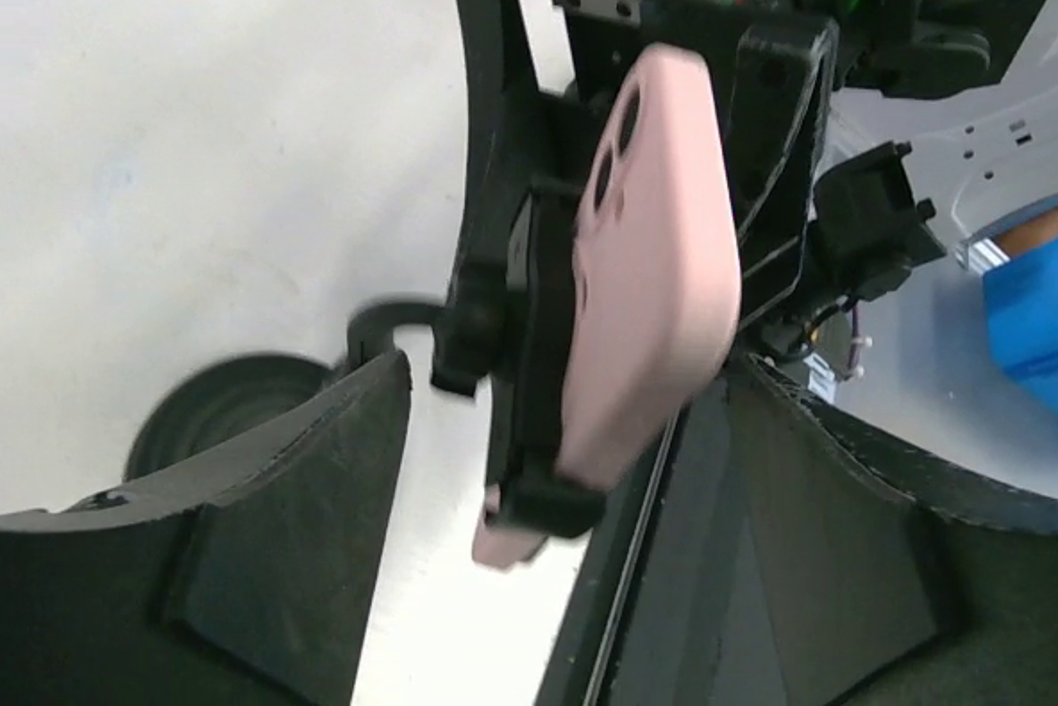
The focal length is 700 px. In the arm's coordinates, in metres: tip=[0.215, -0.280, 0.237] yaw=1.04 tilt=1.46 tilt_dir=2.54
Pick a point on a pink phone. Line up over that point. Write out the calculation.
Pink phone: at (653, 261)
Where the gripper would land: (567, 368)
Error right in the picture ~ -0.006 m (measured in the arm's xy plane; from this camera angle, the point appears right of the landing spot)
Error up in the picture ~ 0.003 m
Picture right, in the arm's axes = (cos(yaw), sin(yaw)) = (cos(1.04), sin(1.04)) = (0.506, 0.862)
Picture up, in the arm's axes = (-sin(yaw), cos(yaw)) = (-0.862, 0.506)
Move = error right * picture right + error up * picture up = -0.006 * (0.506, 0.862) + 0.003 * (-0.862, 0.506) = (-0.006, -0.004) m
Target = tip + move = (0.215, -0.280) + (-0.006, -0.004) = (0.209, -0.284) m
Length of the move = sqrt((-0.006)**2 + (-0.004)**2) = 0.007 m
Lined up already (within 0.02 m)? 0.007 < 0.02, so yes
